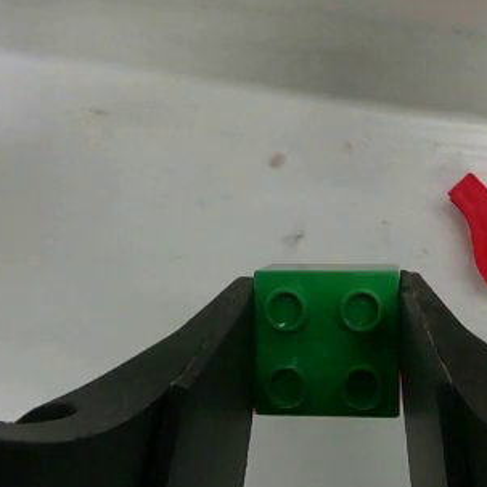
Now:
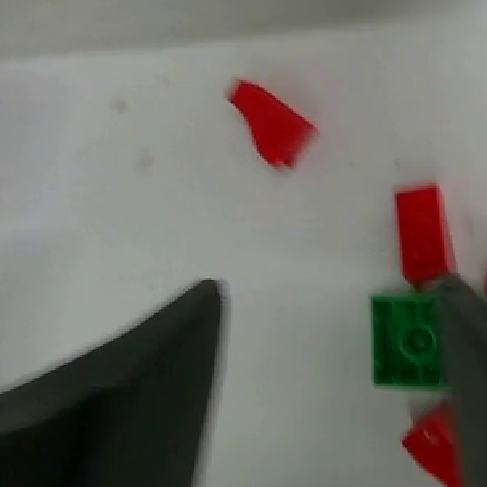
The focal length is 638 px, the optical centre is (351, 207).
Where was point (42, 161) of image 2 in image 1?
[153, 203]
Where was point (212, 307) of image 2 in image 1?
on the gripper
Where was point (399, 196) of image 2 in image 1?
out of view
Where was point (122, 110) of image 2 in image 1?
[282, 166]
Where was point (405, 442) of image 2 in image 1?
out of view
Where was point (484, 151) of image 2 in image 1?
out of view
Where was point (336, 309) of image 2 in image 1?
out of view
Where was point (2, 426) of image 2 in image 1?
on the gripper
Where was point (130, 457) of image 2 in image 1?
on the gripper
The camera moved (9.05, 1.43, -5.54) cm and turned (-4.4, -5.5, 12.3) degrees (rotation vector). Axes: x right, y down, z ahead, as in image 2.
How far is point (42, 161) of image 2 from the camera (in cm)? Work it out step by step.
Match in image 1: (153, 203)
Lens distortion: small
Corrected for the turn = (153, 203) rotated by (4.4, 5.5, -12.3) degrees = (216, 190)
Disparity in x = 216 - 42 = 174 px
Pixels from centre = 216 - 351 = -135 px
Depth = (focal length × move right - pixels from centre × move ahead) / disparity = (638 × 9.05 - (-135) × (-5.54)) / 174 = (5773.9 - 747.9) / 174 = 5026 / 174 = 28.9 cm
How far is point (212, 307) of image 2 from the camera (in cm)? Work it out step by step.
Match in image 1: it moves with the camera, so can't triangulate
Depth ≈ 13.9 cm
